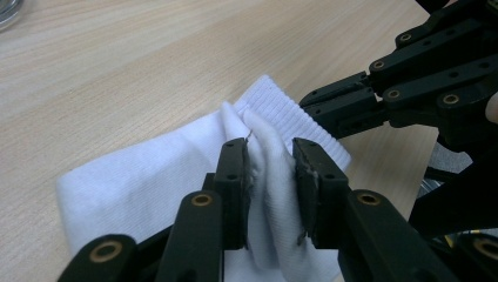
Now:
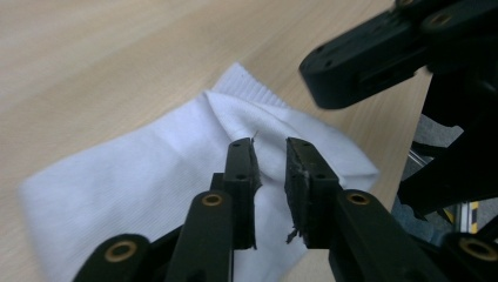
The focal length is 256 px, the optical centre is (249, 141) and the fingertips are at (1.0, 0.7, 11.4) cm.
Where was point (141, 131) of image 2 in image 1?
[171, 134]
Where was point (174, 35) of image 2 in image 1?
[205, 42]
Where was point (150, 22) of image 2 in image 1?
[183, 27]
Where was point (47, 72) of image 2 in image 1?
[82, 68]
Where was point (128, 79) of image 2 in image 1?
[158, 81]
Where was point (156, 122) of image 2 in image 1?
[185, 127]
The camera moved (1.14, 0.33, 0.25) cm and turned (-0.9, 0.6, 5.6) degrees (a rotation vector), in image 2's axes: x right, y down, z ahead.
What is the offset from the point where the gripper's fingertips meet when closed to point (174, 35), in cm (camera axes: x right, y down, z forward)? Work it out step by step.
Same point in image 1: (205, 42)
Lens distortion: small
Corrected for the turn = (205, 42) rotated by (0.9, -0.6, -5.6) degrees = (192, 42)
Disparity in x = 192 - 174 = 18 px
Pixels from centre = 192 - 249 = -57 px
Depth = (focal length * move right - pixels from centre * move ahead) / disparity = (256 * 1.14 - (-57) * 0.25) / 18 = (291.84 - (-14.25)) / 18 = 306.09 / 18 = 17.0 cm
Right of the camera = (x - centre x) * depth / focal length = (174 - 249) * 17.0 / 256 = -5.0 cm
Down from the camera = (y - centre y) * depth / focal length = (35 - 141) * 17.0 / 256 = -7.0 cm
From the fingertips = (right, down, depth) - fingertips = (-5.0, -7.0, 17.0) - (1.0, 0.7, 11.4) = (-6.0, -7.7, 5.6) cm
Would closing now pinch that exact spot? no
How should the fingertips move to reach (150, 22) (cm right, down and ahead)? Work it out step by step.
Same point in image 1: (183, 27)
Lens distortion: small
Corrected for the turn = (183, 27) rotated by (0.9, -0.6, -5.6) degrees = (169, 29)
Disparity in x = 169 - 150 = 19 px
Pixels from centre = 169 - 249 = -80 px
Depth = (focal length * move right - pixels from centre * move ahead) / disparity = (256 * 1.14 - (-80) * 0.25) / 19 = (291.84 - (-20)) / 19 = 311.84 / 19 = 16.4 cm
Right of the camera = (x - centre x) * depth / focal length = (150 - 249) * 16.4 / 256 = -6.3 cm
Down from the camera = (y - centre y) * depth / focal length = (22 - 141) * 16.4 / 256 = -7.6 cm
From the fingertips = (right, down, depth) - fingertips = (-6.3, -7.6, 16.4) - (1.0, 0.7, 11.4) = (-7.3, -8.3, 5.0) cm
Would closing now pinch that exact spot? no
